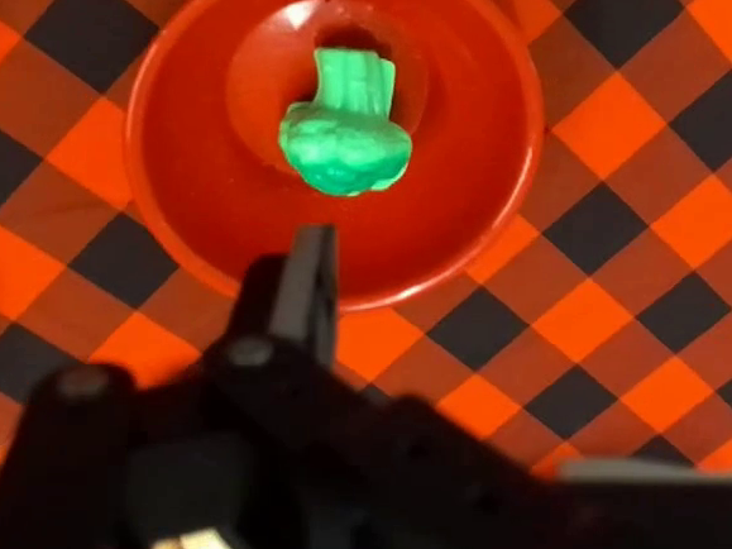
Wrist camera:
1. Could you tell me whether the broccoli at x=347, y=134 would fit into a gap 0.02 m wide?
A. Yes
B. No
B
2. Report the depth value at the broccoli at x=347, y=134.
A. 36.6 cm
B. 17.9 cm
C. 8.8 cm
A
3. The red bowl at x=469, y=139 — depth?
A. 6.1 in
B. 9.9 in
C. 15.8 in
C
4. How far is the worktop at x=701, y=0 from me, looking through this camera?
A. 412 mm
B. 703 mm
A
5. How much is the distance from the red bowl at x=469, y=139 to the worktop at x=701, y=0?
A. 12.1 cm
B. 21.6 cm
A
